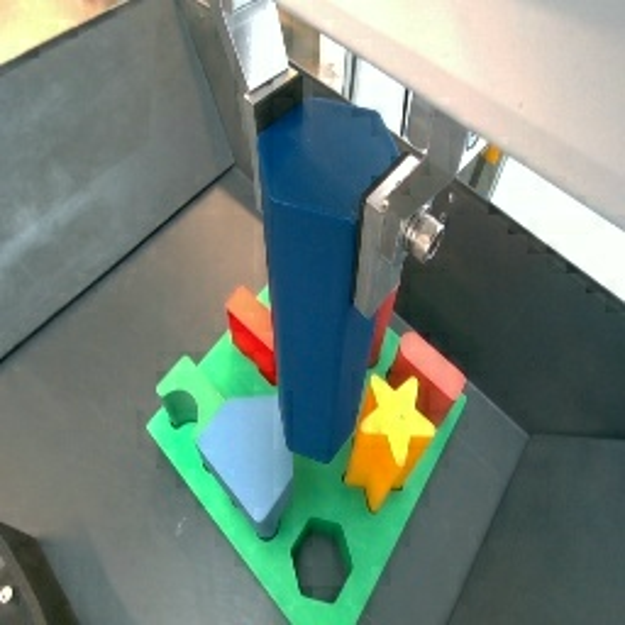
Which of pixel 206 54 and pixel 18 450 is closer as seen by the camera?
pixel 18 450

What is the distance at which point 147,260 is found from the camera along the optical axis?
1.702 feet

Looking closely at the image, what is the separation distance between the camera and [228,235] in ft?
1.774

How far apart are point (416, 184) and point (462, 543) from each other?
360mm

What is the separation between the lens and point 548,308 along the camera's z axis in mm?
356

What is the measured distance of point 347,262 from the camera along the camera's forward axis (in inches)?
4.82

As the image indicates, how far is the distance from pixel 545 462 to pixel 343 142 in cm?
38.2

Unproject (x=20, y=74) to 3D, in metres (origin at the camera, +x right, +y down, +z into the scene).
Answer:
(-0.343, -0.215, 0.455)

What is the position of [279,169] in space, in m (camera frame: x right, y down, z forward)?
(-0.008, -0.035, 0.125)

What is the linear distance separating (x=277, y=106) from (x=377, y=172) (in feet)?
0.137

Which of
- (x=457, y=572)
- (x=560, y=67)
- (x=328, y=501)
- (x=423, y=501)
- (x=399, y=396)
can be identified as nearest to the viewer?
(x=560, y=67)

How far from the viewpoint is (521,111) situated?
66mm

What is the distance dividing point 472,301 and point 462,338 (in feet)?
0.139

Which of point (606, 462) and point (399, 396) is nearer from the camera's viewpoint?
point (399, 396)

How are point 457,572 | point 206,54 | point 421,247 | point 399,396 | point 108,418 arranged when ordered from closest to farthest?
point 421,247, point 399,396, point 457,572, point 108,418, point 206,54

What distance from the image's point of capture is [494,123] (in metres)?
0.071

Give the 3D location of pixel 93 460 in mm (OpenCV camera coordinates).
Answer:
(-226, 119, 404)

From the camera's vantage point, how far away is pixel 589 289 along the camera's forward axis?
32.4 cm

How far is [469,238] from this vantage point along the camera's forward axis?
0.378 m

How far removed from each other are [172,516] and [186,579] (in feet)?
0.158

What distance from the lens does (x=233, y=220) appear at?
0.552 metres

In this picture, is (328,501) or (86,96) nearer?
(328,501)

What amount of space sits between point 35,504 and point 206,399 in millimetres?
216
